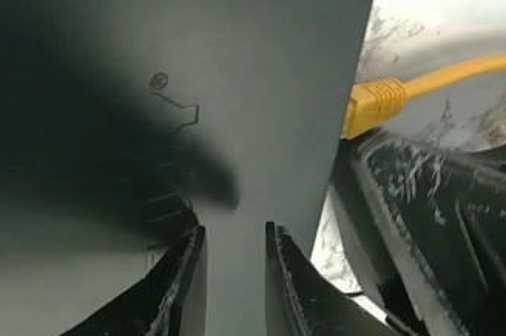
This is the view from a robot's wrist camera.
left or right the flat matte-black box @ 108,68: Left
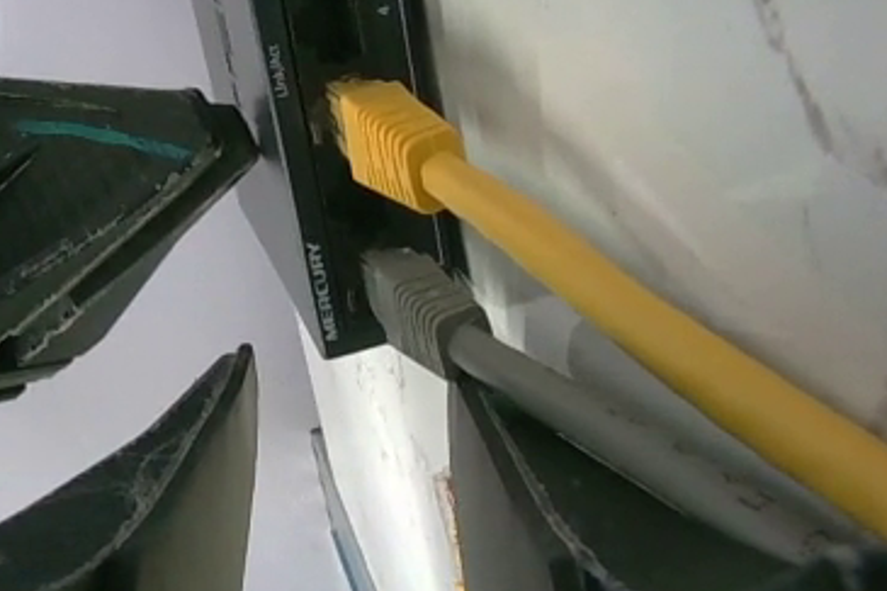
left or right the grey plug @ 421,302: Right
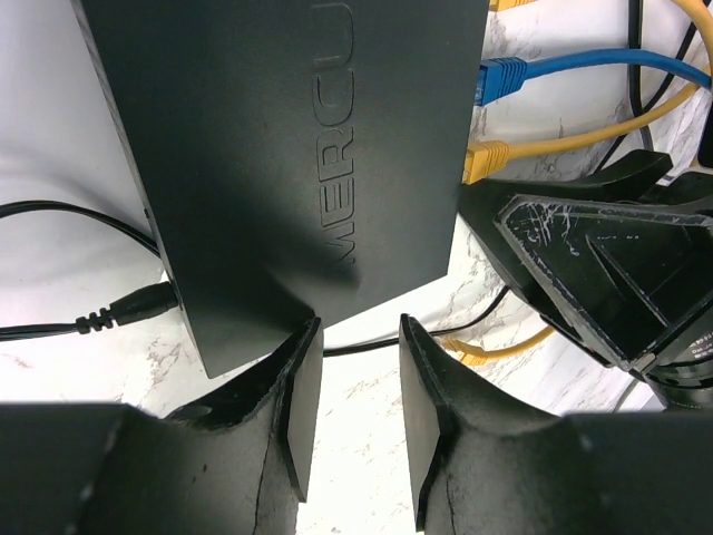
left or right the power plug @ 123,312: Left
